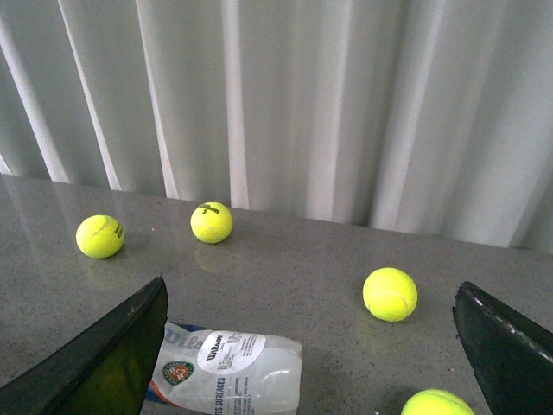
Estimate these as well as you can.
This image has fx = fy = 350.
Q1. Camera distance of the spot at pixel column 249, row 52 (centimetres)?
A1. The spot at pixel column 249, row 52 sits about 52.9 cm away.

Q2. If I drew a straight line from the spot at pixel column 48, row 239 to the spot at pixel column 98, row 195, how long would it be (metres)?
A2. Somewhere around 0.160 m.

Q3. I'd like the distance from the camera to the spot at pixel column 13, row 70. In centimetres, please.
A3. 63.4 cm, roughly.

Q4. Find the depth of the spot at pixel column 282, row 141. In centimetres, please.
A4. Approximately 63.4 cm.

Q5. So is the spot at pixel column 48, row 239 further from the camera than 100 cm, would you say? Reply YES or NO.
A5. NO.

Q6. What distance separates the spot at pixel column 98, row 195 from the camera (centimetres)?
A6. Approximately 73.0 cm.

